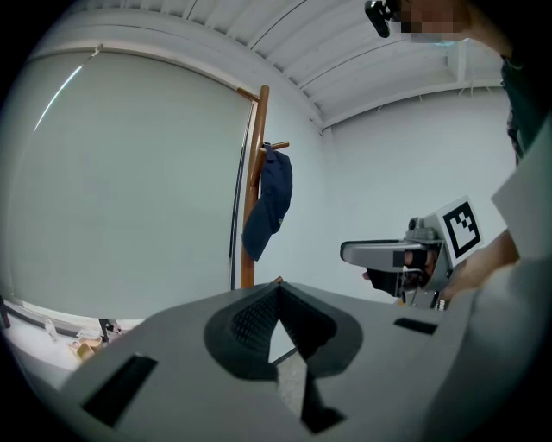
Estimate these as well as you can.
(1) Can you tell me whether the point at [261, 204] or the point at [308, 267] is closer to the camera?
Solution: The point at [261, 204]
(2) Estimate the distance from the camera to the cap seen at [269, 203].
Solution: 25.4 cm
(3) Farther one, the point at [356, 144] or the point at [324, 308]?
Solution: The point at [356, 144]
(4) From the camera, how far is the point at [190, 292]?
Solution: 67.7 cm
